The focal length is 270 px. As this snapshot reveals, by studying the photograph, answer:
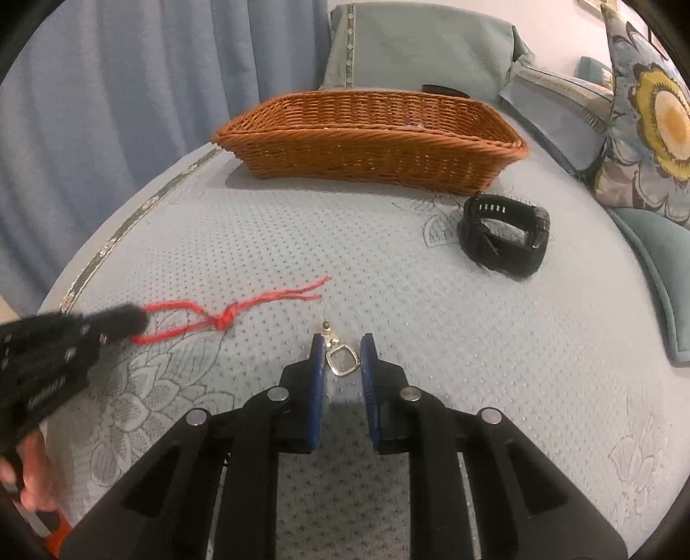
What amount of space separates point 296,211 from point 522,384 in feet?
0.645

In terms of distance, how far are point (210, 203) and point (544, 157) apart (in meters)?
0.535

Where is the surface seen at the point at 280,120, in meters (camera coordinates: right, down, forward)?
(-0.085, -0.215, 0.304)

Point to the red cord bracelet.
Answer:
[215, 317]

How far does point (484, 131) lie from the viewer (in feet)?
0.759

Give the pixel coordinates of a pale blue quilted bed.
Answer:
(496, 344)

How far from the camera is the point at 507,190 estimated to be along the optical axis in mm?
229

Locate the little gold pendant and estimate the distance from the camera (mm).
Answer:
(341, 359), 123 mm

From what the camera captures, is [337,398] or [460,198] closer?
[337,398]

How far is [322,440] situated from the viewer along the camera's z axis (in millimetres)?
98

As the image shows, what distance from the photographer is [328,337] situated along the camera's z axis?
0.131 meters

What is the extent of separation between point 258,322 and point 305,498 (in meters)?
0.094

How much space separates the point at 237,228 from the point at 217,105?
0.578 m

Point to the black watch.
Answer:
[503, 238]

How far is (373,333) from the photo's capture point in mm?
132

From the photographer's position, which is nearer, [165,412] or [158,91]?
[165,412]

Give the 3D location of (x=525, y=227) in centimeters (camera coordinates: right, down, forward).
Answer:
(13.3, -3.8, 15.8)

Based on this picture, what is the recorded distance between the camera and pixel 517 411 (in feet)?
0.315

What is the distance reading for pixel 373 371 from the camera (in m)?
0.092

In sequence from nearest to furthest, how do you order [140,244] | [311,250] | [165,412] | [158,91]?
1. [165,412]
2. [311,250]
3. [140,244]
4. [158,91]

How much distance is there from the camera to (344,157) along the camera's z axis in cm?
20.8

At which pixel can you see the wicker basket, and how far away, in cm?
[371, 146], 18.5 cm
